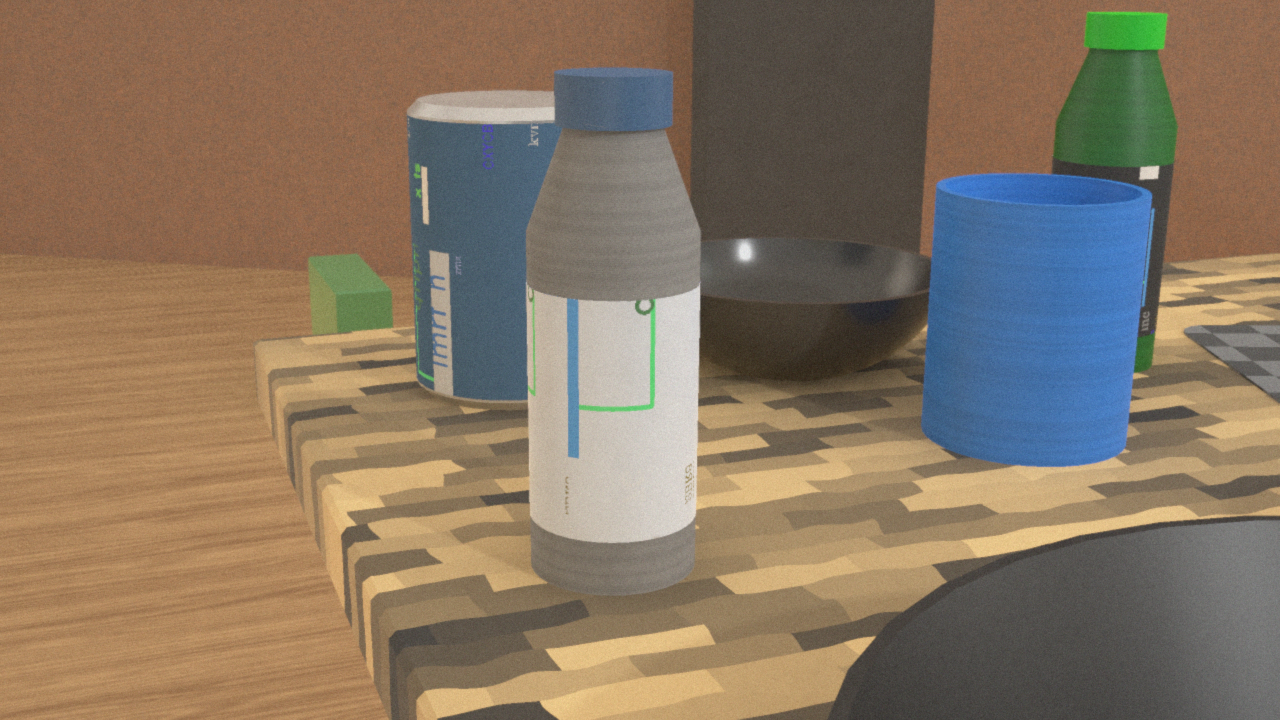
Q1. distance from camera to point (193, 554)? In metres, please. Digits only.
A1. 1.888

Q2. Measured from the camera, is the bottle located at (613, 342) farther than the bowl located at (808, 326)? Reply YES or NO.
A2. NO.

Q3. Which of point (952, 337) or point (624, 626) is the shorter distance from the camera?
A3. point (624, 626)

Q4. Give me the depth of the mug located at (1034, 317). In metres, please. Digits only.
A4. 0.459

Q5. How far is point (968, 45) from where the picture was taken? In metres, please. Digits only.
A5. 3.064

Q6. How far back from point (1136, 705) is point (549, 127) along the optical axis? In metres, please. Digits only.
A6. 0.207

Q7. Taking depth into account, what's the distance between the mug located at (1034, 317) and the bottle located at (613, 342)? In metres, please. Digits only.
A7. 0.168

Q8. For this image, determine the depth of point (94, 666). In metres, please. Digits only.
A8. 1.592

